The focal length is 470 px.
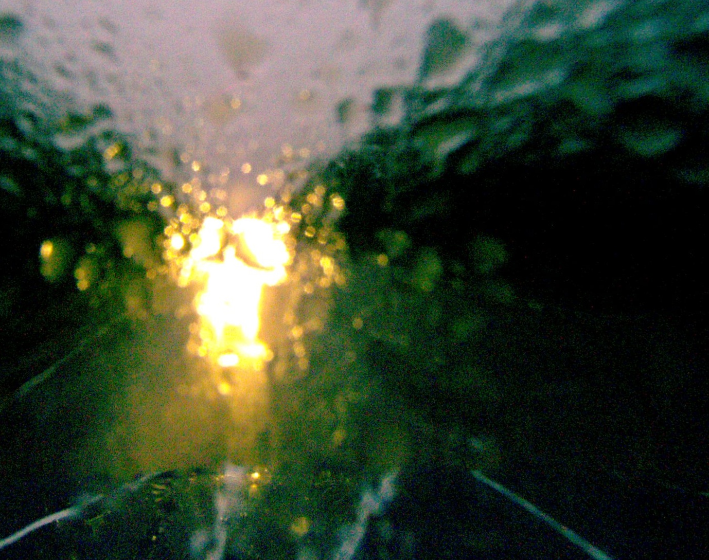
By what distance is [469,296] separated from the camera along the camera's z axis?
37.7ft

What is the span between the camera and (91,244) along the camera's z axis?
21.7 m

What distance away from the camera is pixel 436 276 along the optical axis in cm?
1494

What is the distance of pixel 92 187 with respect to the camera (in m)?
24.2

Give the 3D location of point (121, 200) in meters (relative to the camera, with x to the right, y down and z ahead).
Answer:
(-14.66, -4.91, 27.11)

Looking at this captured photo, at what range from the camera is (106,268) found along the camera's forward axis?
2473 centimetres

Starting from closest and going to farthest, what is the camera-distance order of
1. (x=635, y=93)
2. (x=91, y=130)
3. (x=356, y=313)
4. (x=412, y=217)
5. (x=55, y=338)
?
(x=55, y=338), (x=356, y=313), (x=635, y=93), (x=412, y=217), (x=91, y=130)

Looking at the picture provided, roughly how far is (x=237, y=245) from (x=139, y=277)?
7059mm

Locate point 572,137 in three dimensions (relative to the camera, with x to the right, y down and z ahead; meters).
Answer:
(6.86, -4.70, 17.02)

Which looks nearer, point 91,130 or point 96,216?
point 96,216

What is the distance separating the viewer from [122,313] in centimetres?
875

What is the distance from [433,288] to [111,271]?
2152 centimetres

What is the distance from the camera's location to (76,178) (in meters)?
25.4

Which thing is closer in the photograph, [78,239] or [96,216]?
[78,239]

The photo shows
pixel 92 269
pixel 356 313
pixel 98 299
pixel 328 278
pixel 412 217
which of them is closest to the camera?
pixel 356 313

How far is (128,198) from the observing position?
27662 mm

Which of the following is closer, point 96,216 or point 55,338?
point 55,338

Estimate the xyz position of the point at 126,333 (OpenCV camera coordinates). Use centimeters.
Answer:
(-370, 92, 717)

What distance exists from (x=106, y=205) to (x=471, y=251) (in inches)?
872

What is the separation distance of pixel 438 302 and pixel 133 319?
6.19m

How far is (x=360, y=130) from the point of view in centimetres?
3883

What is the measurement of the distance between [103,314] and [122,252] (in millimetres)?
20077

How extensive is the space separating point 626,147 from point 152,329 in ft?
43.5
